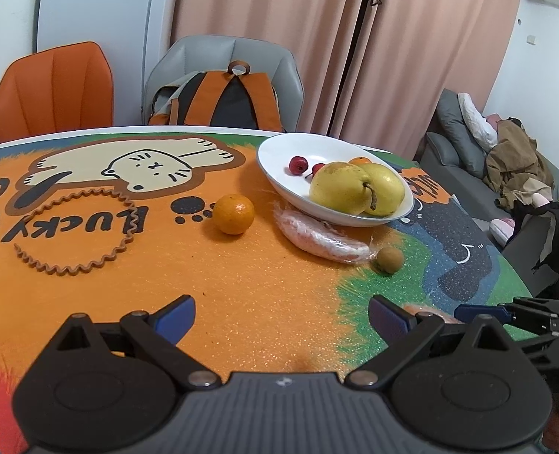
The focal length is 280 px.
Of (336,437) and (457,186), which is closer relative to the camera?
(336,437)

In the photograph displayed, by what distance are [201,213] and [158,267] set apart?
8.4 cm

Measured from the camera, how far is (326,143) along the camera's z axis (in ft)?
1.356

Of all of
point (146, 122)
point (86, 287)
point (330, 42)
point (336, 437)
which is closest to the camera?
point (336, 437)

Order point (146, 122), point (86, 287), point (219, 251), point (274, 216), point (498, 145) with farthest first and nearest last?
point (498, 145) > point (146, 122) > point (274, 216) > point (219, 251) > point (86, 287)

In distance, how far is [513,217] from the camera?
1.300m

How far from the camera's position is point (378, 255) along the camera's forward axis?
0.878ft

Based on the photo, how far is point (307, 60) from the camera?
1.375m

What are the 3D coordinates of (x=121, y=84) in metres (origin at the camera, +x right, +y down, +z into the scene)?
(-0.595, -0.540, 0.812)

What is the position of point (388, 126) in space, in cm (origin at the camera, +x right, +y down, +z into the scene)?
(76.8, -71.2, 175.5)

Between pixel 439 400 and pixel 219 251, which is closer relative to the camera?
pixel 439 400

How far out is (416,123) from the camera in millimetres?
1800

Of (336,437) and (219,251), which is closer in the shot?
(336,437)

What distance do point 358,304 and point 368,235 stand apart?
0.105 metres

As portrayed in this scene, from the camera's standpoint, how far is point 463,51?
1.423m

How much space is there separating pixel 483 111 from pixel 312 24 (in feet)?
6.039

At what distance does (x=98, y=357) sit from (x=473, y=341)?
4.43 inches

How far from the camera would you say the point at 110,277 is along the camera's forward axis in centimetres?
19.7

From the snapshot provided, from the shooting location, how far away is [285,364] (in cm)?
17.7

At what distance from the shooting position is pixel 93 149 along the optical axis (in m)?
0.346

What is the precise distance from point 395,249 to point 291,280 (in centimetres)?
11.3

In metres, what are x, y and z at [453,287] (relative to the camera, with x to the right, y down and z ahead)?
(0.203, 0.070, 0.270)

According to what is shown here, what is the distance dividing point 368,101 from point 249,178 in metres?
1.548
